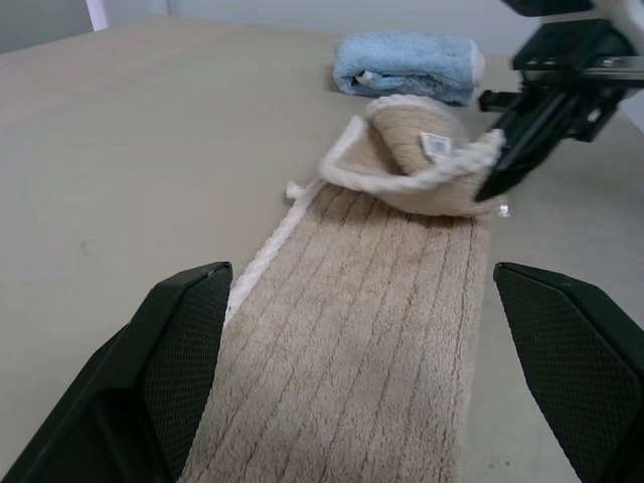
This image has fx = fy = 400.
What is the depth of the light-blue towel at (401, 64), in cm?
42.3
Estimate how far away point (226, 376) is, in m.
0.160
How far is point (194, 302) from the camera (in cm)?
7.8
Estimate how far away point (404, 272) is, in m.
0.209
